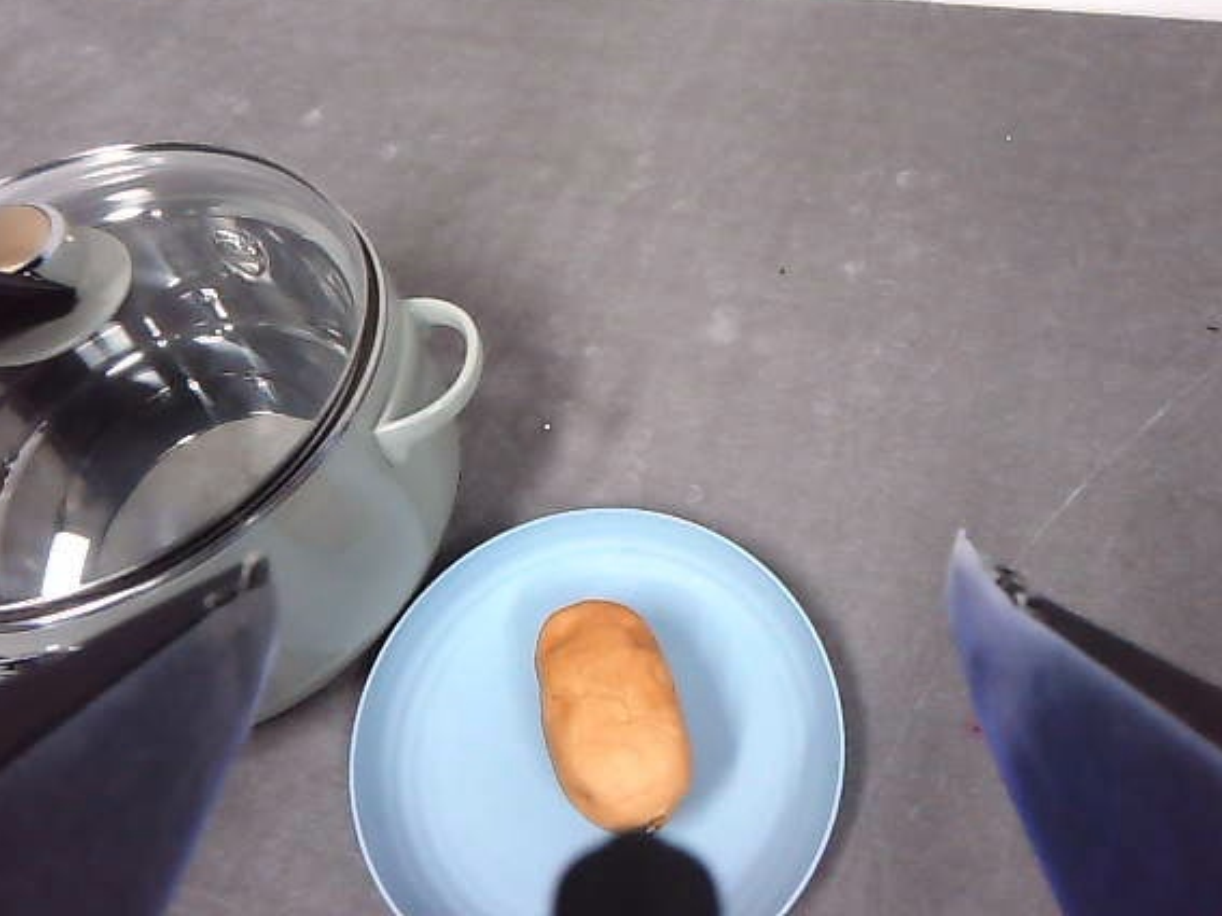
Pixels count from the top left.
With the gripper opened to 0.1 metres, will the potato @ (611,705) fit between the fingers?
Yes.
